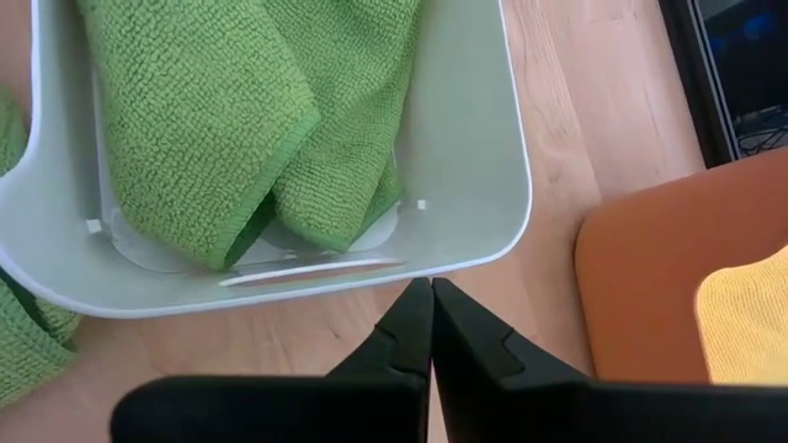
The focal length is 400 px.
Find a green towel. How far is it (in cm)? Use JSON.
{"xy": [37, 325], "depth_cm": 11.7}
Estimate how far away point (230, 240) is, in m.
0.126
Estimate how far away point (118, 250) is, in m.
0.143
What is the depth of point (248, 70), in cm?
12.2
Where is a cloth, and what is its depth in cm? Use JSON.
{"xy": [255, 85], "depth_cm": 12.3}
